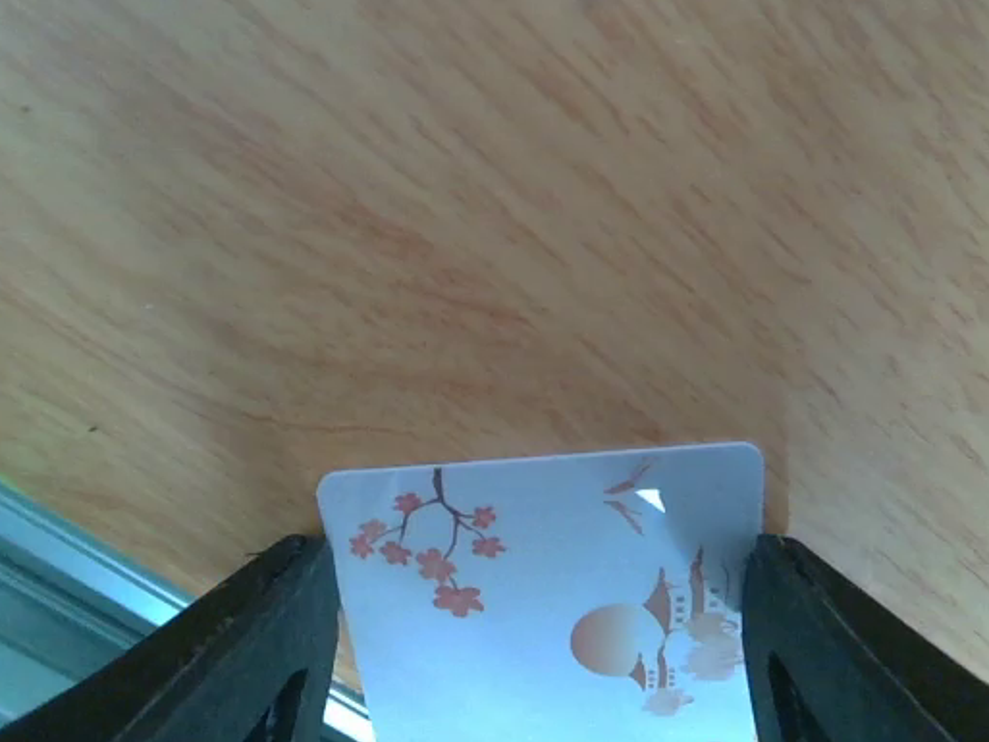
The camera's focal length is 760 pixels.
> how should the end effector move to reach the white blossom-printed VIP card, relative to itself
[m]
0.001 meters to the right / 0.004 meters down / 0.001 meters back
